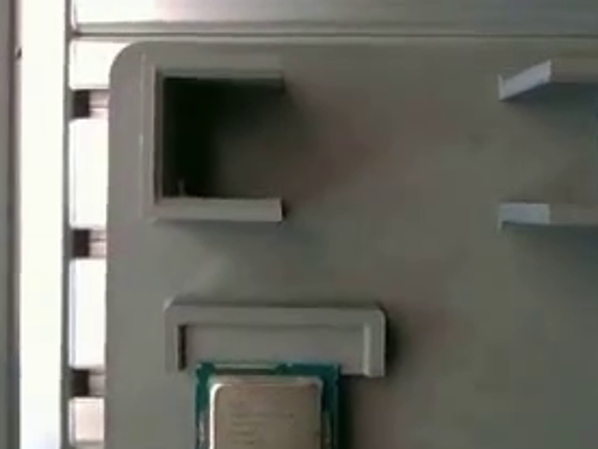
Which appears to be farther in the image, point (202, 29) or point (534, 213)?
point (202, 29)

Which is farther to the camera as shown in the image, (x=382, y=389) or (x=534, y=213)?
(x=382, y=389)

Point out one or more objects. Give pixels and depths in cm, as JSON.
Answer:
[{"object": "cpu", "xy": [265, 437], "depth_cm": 22.7}, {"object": "grey fixture", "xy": [514, 278], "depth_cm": 24.3}]

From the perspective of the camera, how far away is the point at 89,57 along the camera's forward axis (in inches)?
9.50

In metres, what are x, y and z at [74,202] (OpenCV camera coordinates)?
(-0.065, -0.006, 0.244)

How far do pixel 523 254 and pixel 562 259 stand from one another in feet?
0.035

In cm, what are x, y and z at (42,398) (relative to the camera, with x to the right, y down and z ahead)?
(-7.4, 5.0, 24.6)

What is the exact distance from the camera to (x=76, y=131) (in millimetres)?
243

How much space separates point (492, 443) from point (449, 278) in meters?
0.047

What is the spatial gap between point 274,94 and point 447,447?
0.109 meters

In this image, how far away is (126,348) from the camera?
0.784 ft

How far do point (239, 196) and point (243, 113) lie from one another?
0.075 ft

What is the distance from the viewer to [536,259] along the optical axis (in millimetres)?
242

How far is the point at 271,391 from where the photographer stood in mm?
226

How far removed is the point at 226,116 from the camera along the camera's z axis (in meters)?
0.237

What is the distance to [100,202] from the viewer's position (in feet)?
0.798

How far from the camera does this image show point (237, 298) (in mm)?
239
